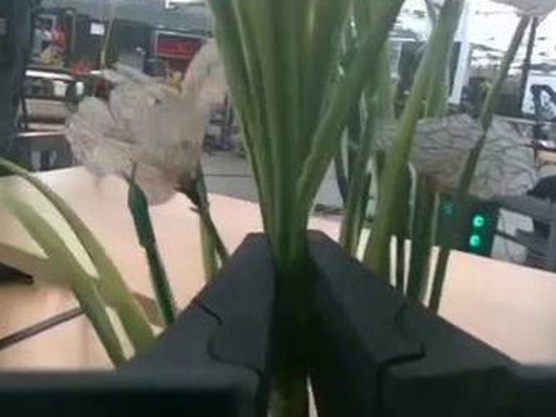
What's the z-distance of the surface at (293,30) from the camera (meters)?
Maybe 0.092 meters.
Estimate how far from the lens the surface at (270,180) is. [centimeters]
Approximately 10.0 centimeters.
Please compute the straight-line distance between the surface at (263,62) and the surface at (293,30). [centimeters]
Looks like 0.7 centimeters.
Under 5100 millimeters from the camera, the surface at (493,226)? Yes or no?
yes
